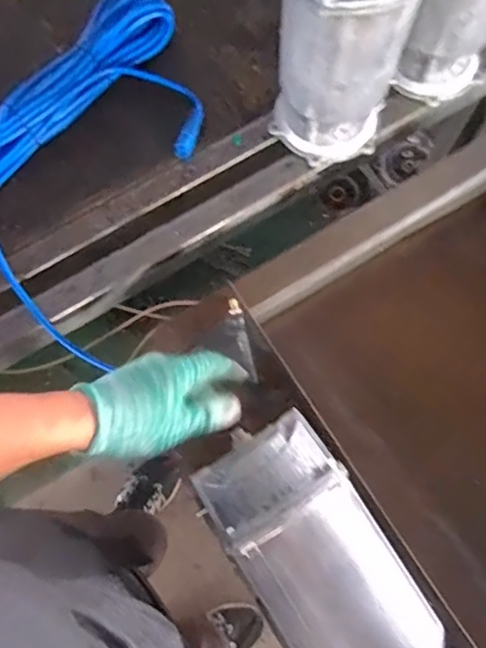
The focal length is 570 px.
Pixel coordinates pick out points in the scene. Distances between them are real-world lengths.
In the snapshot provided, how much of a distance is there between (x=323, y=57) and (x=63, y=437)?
428 mm

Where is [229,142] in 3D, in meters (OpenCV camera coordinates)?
(-0.017, -0.224, 0.722)

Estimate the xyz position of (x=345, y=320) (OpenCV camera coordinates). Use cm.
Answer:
(19.1, -0.4, 108.0)

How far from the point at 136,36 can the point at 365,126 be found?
12.25 inches

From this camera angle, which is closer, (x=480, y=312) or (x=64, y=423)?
(x=64, y=423)

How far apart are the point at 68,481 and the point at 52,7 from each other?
1.007 metres

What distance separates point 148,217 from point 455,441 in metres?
0.671

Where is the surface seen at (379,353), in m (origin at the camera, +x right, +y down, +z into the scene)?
(0.254, 0.058, 1.078)

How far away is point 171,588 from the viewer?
127.6cm

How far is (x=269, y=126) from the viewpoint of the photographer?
0.726m

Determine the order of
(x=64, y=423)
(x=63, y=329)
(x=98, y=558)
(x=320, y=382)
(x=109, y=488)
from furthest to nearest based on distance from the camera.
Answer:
(x=109, y=488) > (x=320, y=382) > (x=63, y=329) > (x=98, y=558) > (x=64, y=423)

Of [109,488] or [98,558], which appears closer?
[98,558]

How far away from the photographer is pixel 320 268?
69.2 cm

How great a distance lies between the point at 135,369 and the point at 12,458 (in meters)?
0.118

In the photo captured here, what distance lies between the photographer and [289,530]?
0.473 metres

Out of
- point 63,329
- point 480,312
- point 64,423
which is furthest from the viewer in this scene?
point 480,312

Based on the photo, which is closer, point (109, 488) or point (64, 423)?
point (64, 423)

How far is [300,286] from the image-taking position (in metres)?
0.696

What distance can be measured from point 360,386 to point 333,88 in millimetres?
640

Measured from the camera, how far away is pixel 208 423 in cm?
47.3

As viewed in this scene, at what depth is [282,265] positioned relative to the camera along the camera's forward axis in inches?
26.97

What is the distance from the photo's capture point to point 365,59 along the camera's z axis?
1.834 feet

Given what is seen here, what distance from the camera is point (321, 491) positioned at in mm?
482
